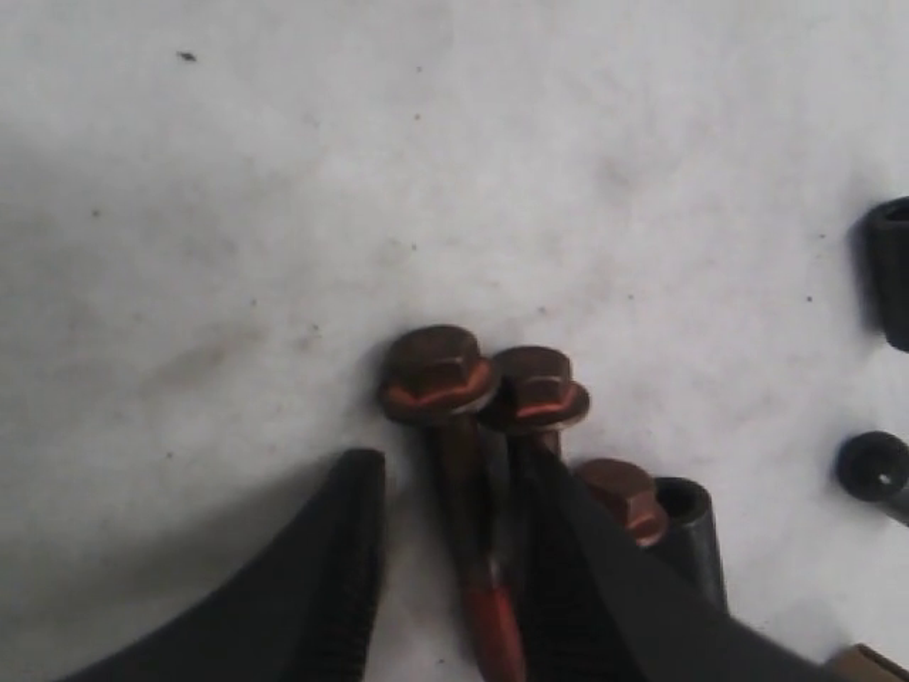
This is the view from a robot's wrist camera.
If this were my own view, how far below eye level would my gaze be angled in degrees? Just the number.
62
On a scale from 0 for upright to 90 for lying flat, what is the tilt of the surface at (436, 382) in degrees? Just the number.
63
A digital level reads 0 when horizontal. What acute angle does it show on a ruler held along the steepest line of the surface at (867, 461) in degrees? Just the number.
85
